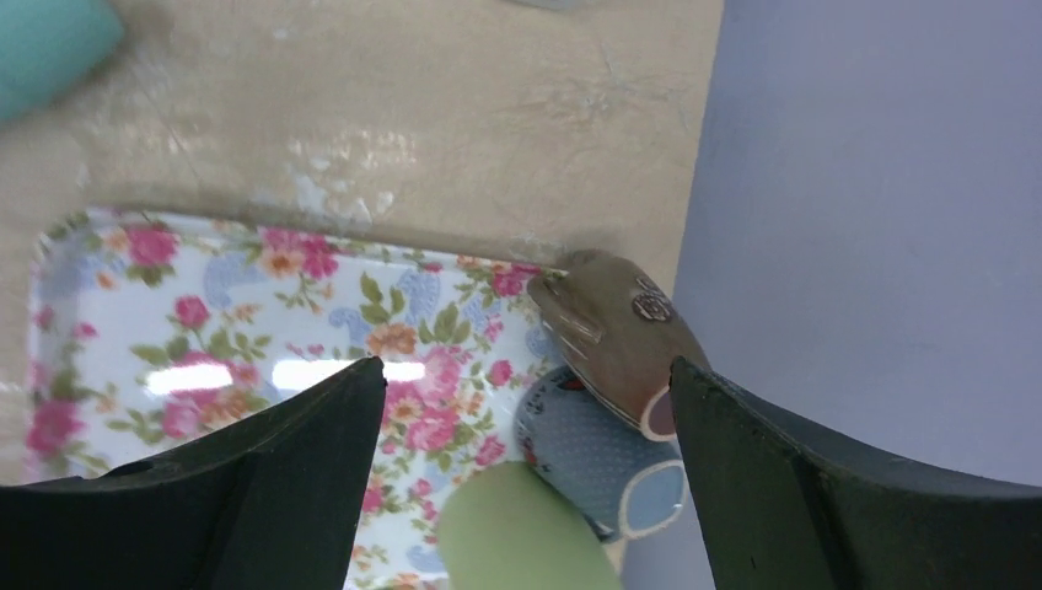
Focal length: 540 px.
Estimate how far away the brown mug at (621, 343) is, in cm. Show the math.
True size ≈ 5.8 cm
Edges: (580, 376), (671, 304)
Size in the image = √((671 − 580)² + (376 − 304)²) = 116 px
Depth = focal length × true size / size in the image = 540 × 5.8 / 116 = 27.0 cm
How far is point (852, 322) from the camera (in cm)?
27.5
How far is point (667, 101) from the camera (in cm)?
30.7
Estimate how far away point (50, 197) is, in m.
0.20
